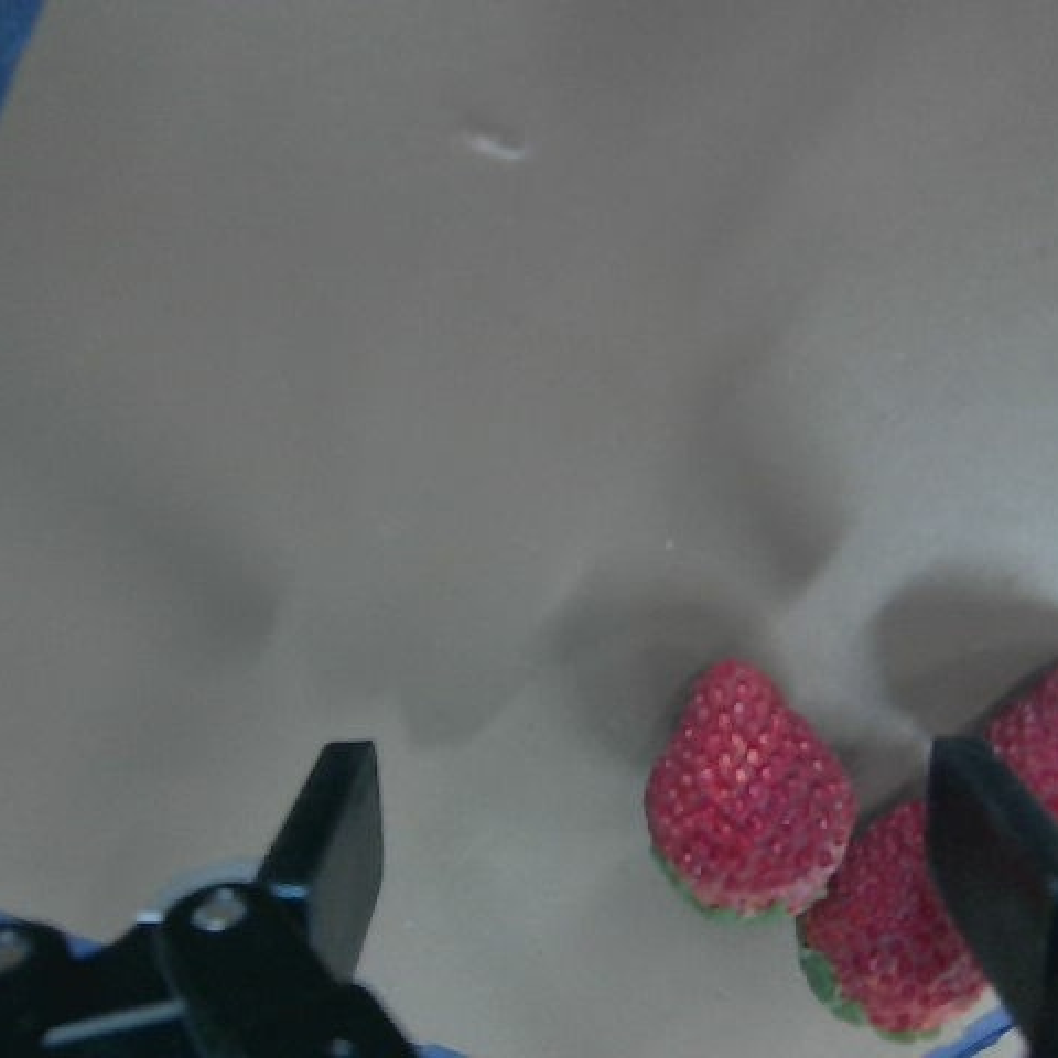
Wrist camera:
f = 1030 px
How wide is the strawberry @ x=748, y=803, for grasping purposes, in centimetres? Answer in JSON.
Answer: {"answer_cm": 3}
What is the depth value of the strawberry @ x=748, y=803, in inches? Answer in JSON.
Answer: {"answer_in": 6}
